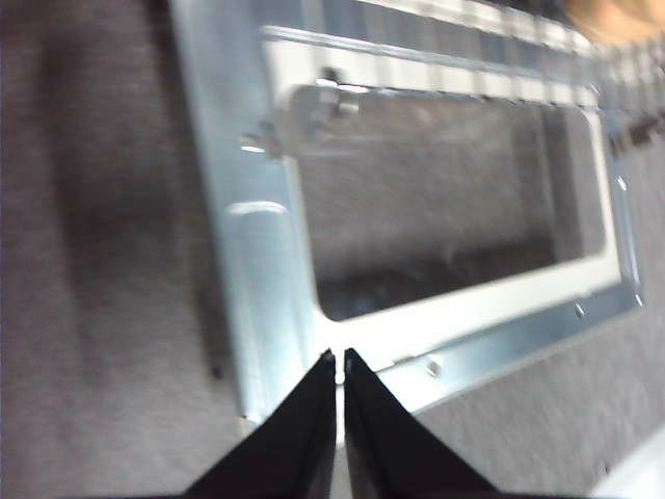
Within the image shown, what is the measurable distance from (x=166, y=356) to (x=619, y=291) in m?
0.27

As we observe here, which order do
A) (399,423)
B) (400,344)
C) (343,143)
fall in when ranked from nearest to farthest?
(399,423) → (400,344) → (343,143)

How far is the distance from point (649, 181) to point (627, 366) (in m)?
0.17

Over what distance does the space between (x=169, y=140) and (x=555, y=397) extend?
0.29 metres

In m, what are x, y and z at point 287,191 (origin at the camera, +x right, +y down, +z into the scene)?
(-0.019, -0.020, 0.165)

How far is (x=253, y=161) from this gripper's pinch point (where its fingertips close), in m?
0.07

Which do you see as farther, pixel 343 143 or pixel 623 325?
pixel 623 325

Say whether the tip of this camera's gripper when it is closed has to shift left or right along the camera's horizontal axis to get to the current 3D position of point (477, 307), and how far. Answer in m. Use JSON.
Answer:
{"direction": "right", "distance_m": 0.063}

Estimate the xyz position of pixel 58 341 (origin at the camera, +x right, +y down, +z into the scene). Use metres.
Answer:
(-0.093, 0.030, 0.157)

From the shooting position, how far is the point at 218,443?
0.612 ft

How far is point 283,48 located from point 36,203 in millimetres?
104

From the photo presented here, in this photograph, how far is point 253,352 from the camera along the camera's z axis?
0.503 feet

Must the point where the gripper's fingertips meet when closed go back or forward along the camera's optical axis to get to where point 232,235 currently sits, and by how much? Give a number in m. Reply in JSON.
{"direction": "forward", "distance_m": 0.029}

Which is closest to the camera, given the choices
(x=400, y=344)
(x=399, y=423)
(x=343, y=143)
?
(x=399, y=423)

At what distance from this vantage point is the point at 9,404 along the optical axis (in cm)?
14.8

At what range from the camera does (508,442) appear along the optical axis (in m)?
0.29

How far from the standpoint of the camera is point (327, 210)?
224 millimetres

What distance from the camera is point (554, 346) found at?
0.818 ft

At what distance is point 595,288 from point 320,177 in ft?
0.60

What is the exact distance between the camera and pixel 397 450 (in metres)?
0.07

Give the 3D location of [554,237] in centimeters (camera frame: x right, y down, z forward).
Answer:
(15.1, -0.9, 33.5)

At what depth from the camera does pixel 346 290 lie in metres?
0.23

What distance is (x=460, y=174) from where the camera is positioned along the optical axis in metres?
0.28

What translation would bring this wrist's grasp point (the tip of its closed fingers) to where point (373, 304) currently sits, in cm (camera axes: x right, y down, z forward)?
(1.6, -0.3, 11.2)

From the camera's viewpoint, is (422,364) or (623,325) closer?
(422,364)

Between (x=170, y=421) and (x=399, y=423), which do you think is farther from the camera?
(x=170, y=421)

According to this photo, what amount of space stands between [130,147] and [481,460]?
24.7 cm
